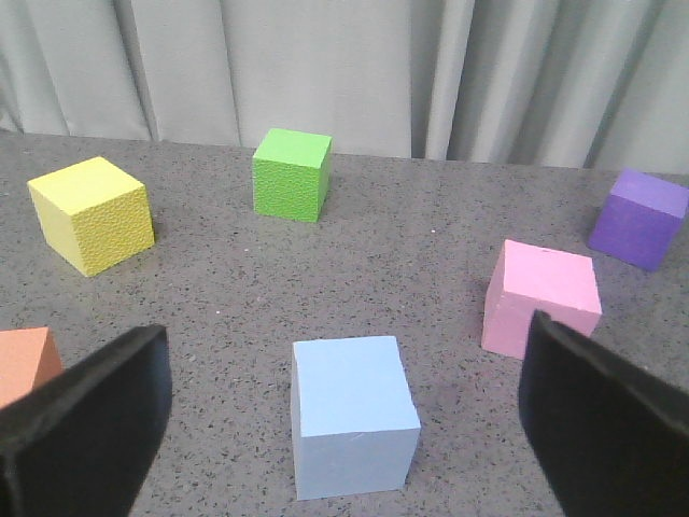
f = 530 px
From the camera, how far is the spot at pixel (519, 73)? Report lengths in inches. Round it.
23 inches
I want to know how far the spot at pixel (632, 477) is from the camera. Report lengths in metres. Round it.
0.07 metres
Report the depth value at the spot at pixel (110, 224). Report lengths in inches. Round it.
16 inches
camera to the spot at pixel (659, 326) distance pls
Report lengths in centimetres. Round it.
42 centimetres
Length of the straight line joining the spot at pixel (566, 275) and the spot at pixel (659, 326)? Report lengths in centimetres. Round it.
12 centimetres
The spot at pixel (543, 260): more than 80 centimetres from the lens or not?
no
